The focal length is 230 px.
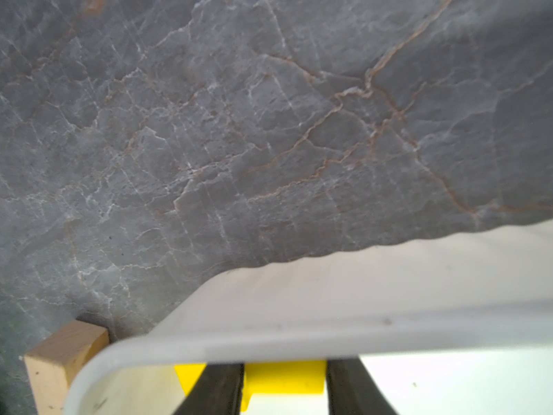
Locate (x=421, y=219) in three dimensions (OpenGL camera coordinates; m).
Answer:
(0.063, -0.005, -0.101)

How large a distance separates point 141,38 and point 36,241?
14.4 cm

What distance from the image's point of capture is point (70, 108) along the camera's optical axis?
0.126m

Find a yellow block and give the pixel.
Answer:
[286, 377]

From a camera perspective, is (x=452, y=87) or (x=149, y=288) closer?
(x=452, y=87)

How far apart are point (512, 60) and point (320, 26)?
0.231ft

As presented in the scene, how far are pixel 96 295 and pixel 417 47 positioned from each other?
216mm

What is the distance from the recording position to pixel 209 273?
0.132m

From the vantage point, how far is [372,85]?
0.094 m

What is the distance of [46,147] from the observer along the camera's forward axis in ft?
0.446

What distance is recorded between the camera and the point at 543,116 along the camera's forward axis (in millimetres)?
84

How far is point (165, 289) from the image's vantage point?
0.464ft

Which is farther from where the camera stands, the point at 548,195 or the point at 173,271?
the point at 173,271

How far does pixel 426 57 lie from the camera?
0.287ft

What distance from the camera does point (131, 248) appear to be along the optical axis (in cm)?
14.0

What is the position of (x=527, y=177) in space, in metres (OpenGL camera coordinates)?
(0.097, 0.011, -0.089)

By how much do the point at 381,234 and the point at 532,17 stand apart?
8.8 centimetres

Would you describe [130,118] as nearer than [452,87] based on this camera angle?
No
